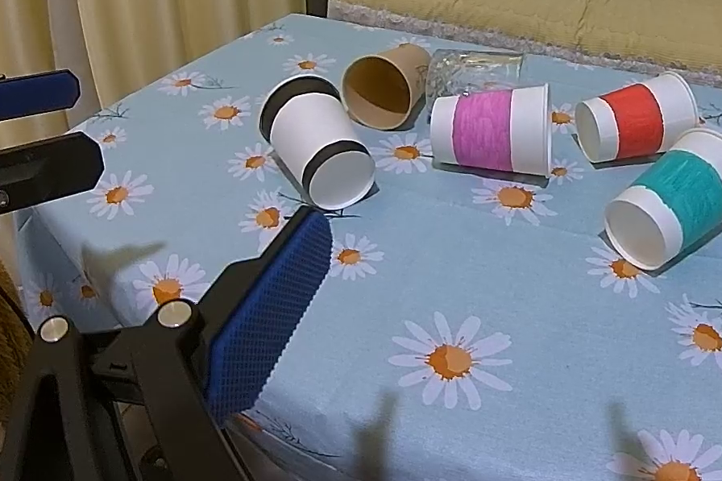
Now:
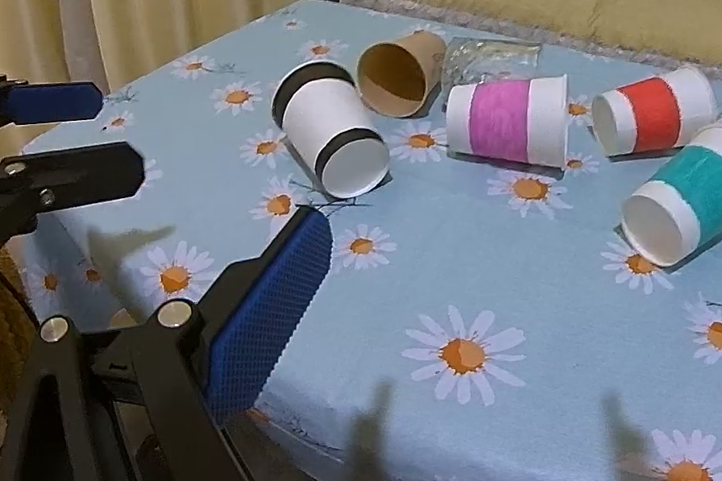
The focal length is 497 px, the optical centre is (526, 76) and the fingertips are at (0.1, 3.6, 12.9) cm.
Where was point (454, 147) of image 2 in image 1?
[438, 157]
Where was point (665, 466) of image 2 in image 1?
[653, 466]
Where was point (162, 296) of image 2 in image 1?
[156, 305]
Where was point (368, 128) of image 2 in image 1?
[354, 140]
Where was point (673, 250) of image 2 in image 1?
[656, 254]
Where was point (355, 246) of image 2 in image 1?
[342, 257]
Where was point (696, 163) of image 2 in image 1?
[678, 168]
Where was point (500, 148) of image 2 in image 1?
[483, 158]
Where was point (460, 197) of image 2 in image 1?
[446, 206]
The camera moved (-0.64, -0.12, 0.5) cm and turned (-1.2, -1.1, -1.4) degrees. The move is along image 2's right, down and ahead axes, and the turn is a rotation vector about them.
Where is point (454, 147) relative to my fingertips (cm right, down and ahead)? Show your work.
In image 1: (438, 157)
Lens distortion: small
With the camera's turn undone = (438, 157) rotated by (1.2, 1.1, 1.4) degrees = (446, 144)
Parallax in x = 446 − 454 = -8 px, too small to triangulate
Depth ≈ 38.8 cm
Right of the camera ≈ -5.8 cm
Down from the camera ≈ 5.6 cm
Offset = (right, down, depth) − fingertips = (-5.8, 5.6, 38.8) − (0.1, 3.6, 12.9) = (-5.9, 2.0, 25.9) cm
Between the fingers? no
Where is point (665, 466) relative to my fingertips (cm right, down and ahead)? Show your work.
In image 1: (653, 466)
Lens distortion: too large to triangulate
Depth ≈ 17.4 cm
Right of the camera ≈ 6.6 cm
Down from the camera ≈ 18.5 cm
Offset = (right, down, depth) − fingertips = (6.6, 18.5, 17.4) − (0.1, 3.6, 12.9) = (6.5, 14.9, 4.5) cm
Between the fingers? no
